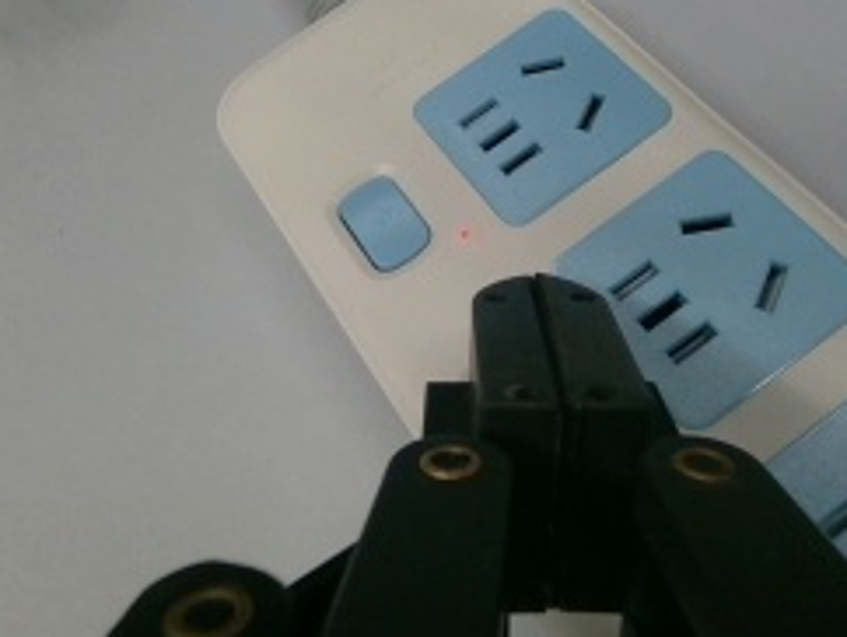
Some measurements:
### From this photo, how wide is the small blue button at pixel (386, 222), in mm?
11mm

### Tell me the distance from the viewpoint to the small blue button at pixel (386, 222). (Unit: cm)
13cm

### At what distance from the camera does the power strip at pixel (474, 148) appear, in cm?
13cm

